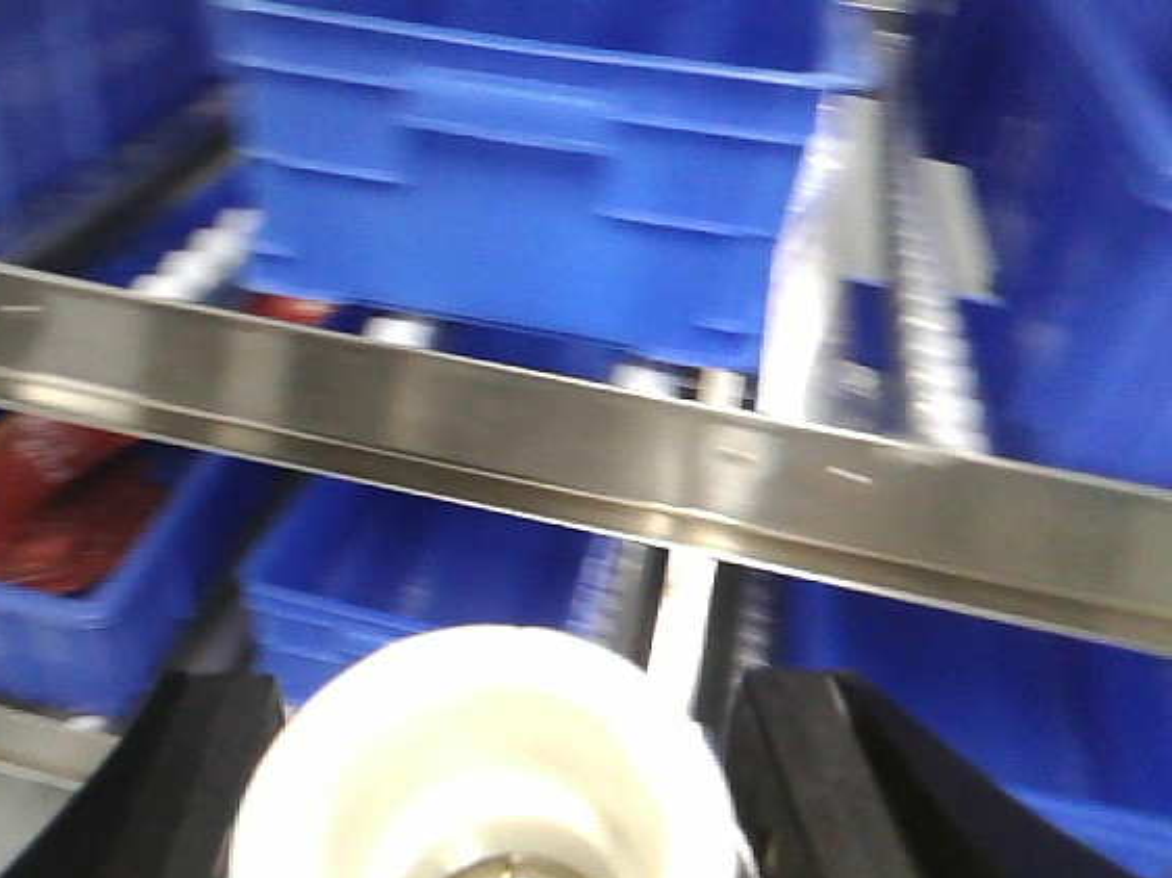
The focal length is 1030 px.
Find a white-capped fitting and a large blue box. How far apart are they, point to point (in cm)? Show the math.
White-capped fitting: at (479, 816), depth: about 11.6 cm
Large blue box: at (536, 165), depth: about 52.8 cm
Offset in the image plane: about 19.4 cm
Depth offset = 52.8 - 11.6 = 41.2 cm
Total distance = sqrt(offset in the image plane^2 + depth offset^2) = sqrt(19.4^2 + 41.2^2) = 45.5 cm
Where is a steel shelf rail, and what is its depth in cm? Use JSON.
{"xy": [979, 535], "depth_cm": 54.4}
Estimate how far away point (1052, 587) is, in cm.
55.3
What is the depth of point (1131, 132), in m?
0.482
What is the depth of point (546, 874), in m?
0.113
